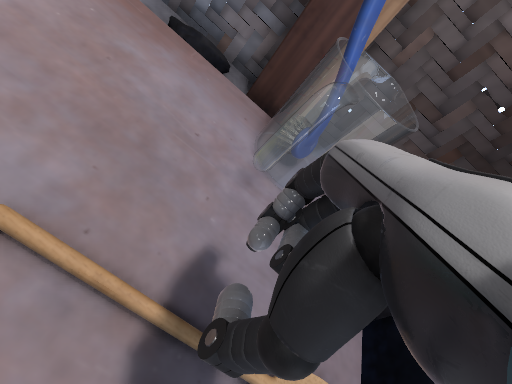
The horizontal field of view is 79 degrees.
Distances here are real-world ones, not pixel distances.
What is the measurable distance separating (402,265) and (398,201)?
1.7cm

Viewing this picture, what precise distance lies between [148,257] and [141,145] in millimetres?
104

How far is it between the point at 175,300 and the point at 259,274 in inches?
3.35

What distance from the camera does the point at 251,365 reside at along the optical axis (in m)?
0.108

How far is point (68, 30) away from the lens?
295 mm

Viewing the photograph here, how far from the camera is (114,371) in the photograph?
7.12 inches

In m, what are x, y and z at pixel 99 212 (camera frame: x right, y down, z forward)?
(-0.112, 0.015, 0.223)

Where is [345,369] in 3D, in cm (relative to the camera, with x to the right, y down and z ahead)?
(8.2, 16.4, 28.7)

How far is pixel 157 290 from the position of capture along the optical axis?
22.0 centimetres

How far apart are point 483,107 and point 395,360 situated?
0.469m

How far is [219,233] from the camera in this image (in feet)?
0.917

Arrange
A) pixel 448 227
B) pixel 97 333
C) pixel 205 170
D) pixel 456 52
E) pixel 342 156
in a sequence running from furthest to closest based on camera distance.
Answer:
pixel 456 52 → pixel 205 170 → pixel 97 333 → pixel 342 156 → pixel 448 227

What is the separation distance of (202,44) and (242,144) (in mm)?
187

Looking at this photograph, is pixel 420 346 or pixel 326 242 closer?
pixel 420 346

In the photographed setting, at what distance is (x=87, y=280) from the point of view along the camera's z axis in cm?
18.9

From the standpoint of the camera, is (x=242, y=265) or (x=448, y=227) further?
(x=242, y=265)

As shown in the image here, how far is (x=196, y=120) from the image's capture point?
13.40 inches

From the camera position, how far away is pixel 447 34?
41.3 centimetres

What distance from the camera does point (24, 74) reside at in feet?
0.799

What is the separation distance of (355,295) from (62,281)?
0.180m

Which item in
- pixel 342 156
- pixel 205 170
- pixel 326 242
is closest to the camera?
pixel 326 242

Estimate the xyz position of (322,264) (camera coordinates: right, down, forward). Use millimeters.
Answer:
(18, 20, 84)
